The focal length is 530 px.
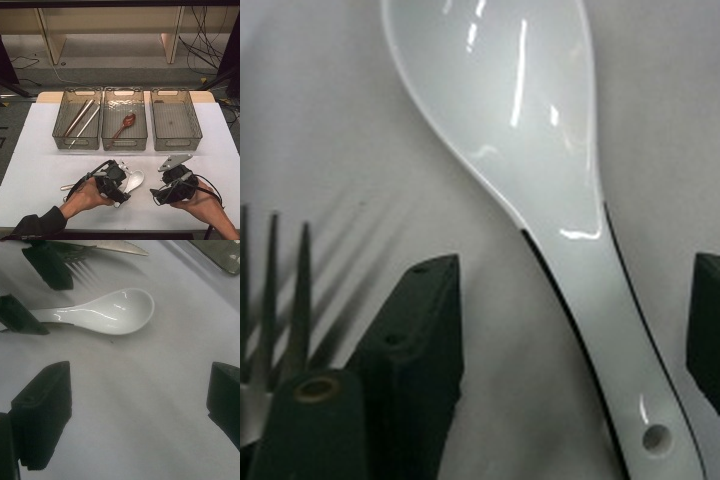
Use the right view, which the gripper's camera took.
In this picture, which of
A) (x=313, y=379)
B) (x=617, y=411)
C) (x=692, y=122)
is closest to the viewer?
(x=313, y=379)

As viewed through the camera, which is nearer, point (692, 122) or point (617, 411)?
point (617, 411)

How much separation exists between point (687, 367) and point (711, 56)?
0.078m

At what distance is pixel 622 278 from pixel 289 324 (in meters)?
0.072

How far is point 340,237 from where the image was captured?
120 millimetres

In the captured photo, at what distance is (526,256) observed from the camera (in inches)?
4.70

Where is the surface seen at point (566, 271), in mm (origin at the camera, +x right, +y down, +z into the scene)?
(19, 7, 109)

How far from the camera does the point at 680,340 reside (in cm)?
11.6

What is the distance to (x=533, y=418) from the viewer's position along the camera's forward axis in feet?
0.372

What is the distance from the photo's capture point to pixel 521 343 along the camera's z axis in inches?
4.57

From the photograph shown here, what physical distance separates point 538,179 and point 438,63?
0.106 ft

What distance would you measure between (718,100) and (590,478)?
95 mm

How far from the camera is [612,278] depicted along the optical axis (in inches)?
4.28

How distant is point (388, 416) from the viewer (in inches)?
2.60

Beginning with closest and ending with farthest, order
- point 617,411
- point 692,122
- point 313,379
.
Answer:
point 313,379 < point 617,411 < point 692,122

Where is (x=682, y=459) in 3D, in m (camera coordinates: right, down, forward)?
(0.043, 0.046, 0.105)

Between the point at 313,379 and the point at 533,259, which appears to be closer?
the point at 313,379

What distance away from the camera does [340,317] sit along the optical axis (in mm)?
117

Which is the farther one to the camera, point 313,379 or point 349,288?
point 349,288

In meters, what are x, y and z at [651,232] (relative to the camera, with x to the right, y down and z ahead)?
(0.041, -0.002, 0.120)

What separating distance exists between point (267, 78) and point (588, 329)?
9.2cm

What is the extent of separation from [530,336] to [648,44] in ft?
0.255

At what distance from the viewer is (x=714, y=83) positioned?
0.416 ft
